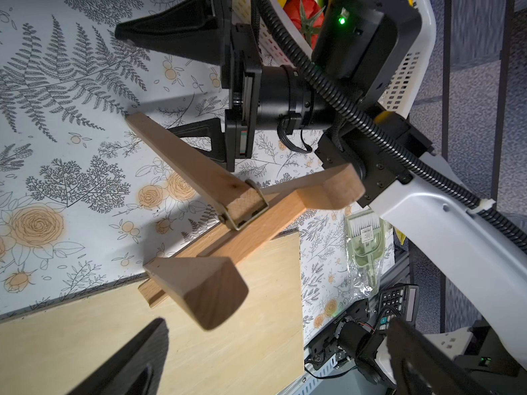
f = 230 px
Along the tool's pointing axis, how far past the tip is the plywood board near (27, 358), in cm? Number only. 7.8
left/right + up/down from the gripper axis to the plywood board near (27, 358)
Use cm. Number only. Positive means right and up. -25.9, -15.8
